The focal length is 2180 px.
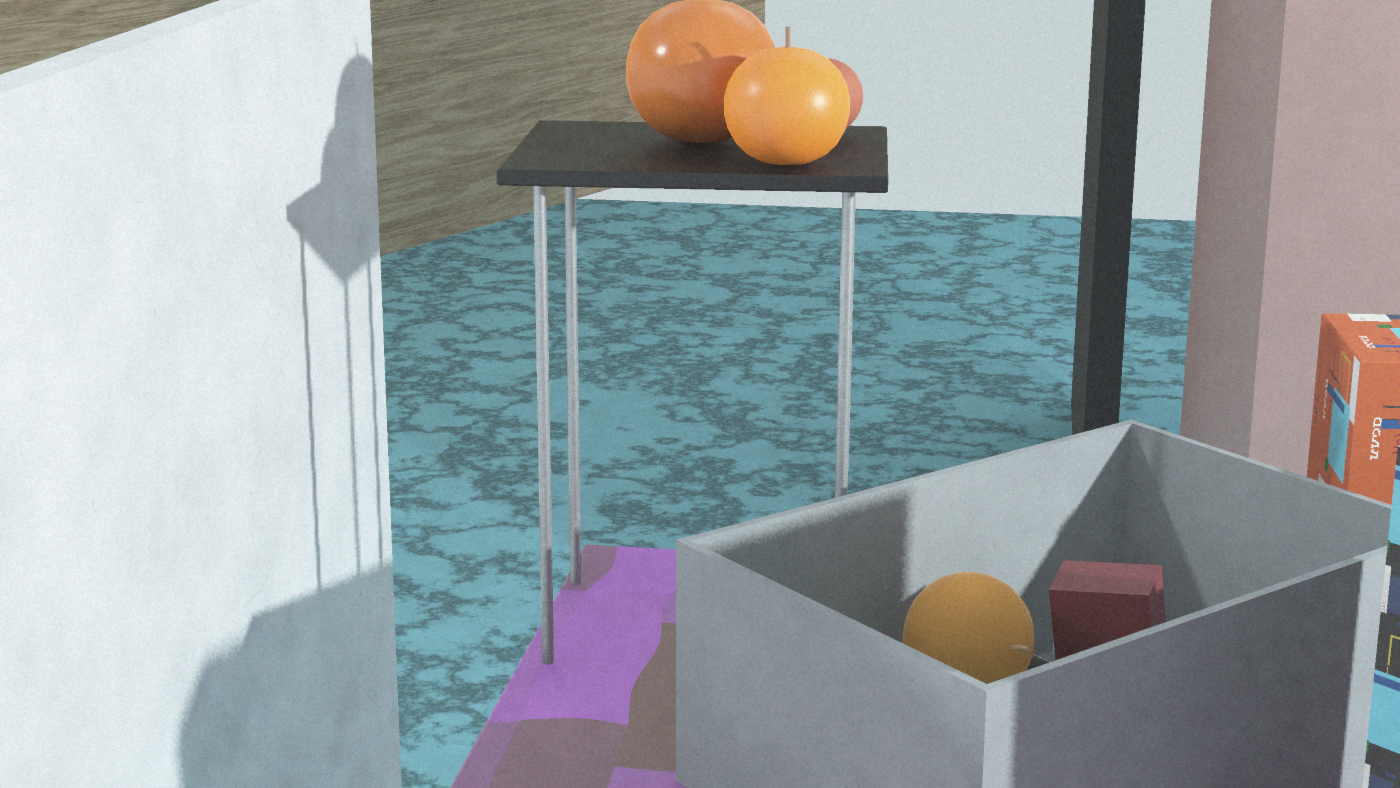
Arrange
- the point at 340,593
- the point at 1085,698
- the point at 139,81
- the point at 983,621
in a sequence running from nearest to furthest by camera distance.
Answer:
the point at 1085,698 < the point at 139,81 < the point at 983,621 < the point at 340,593

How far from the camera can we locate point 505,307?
4.639 metres

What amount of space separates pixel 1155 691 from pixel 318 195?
53.1 cm

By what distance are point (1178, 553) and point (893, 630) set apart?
0.170 metres

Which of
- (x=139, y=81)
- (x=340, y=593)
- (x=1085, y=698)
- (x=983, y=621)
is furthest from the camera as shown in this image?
(x=340, y=593)

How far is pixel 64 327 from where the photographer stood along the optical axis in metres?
0.865

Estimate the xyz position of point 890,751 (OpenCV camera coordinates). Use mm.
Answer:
(77, 145, 886)

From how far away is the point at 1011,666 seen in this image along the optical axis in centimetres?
99.9

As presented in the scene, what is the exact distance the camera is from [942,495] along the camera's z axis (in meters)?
1.077

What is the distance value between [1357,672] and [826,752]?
0.827ft

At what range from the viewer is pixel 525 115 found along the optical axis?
5.452m

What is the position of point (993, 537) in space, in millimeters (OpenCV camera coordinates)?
(149, 73, 1107)

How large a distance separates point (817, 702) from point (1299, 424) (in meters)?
1.272

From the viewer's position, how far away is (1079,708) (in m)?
0.869

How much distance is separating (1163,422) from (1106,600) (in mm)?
2955

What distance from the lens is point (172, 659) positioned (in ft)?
3.266

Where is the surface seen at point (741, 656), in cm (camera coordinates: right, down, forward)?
(1.8, 11.5, 96.0)

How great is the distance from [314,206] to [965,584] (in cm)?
41.1

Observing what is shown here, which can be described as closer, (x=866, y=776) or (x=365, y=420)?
(x=866, y=776)

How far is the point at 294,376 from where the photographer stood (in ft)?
3.760

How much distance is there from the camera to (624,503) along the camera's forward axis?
3.482 metres
